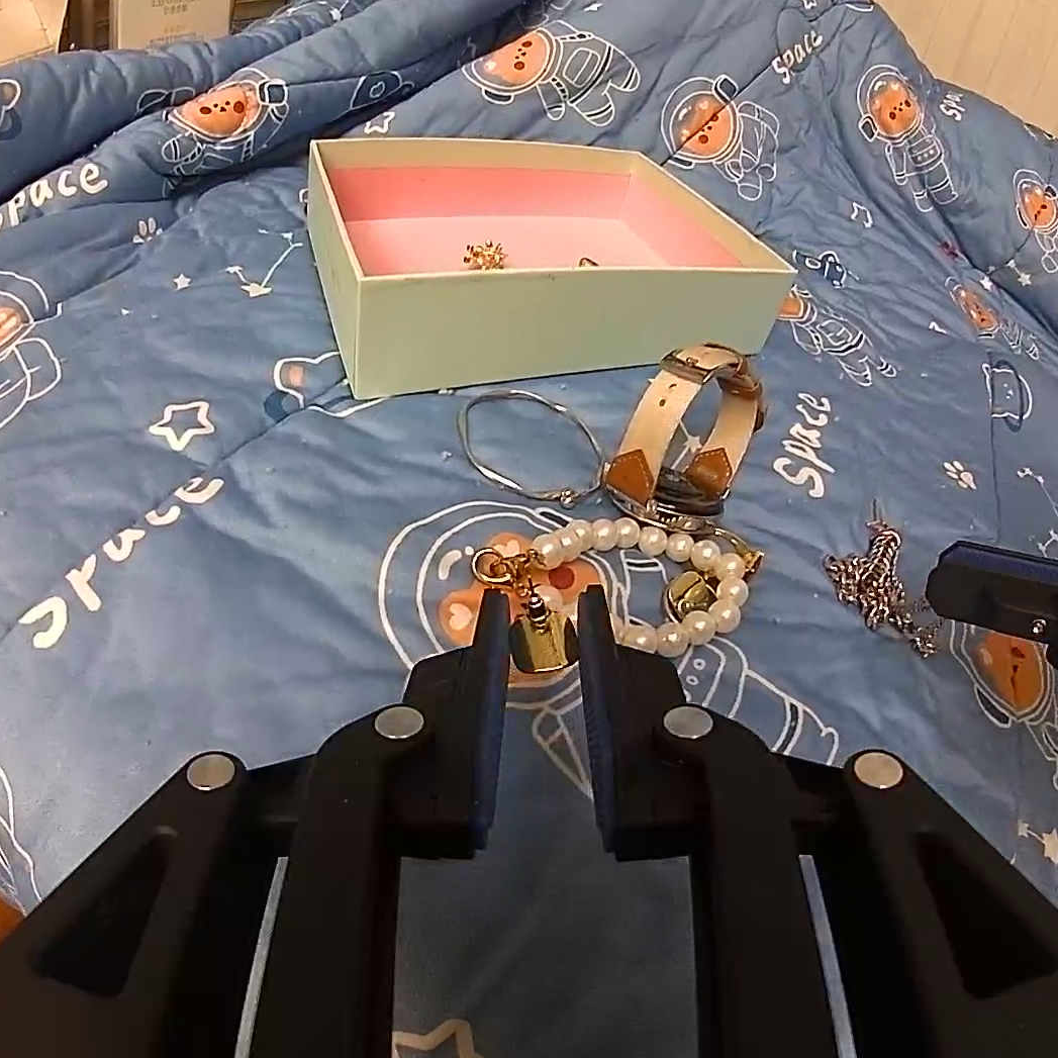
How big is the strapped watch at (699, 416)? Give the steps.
Real size ≈ 6.2 cm
Edges: (648, 520), (732, 349)
Apparent size = √((732 - 648)² + (520 - 349)²) = 191 px
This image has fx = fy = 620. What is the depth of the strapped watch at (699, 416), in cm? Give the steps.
Distance from the camera = focal length · real size / apparent size = 620 · 6.2 / 191 = 20.1 cm
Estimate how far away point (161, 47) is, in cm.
27.1
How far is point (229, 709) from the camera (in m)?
0.119
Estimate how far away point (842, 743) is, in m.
0.148
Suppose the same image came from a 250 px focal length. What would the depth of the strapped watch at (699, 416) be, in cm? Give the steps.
Distance from the camera = focal length · real size / apparent size = 250 · 6.2 / 191 = 8.1 cm
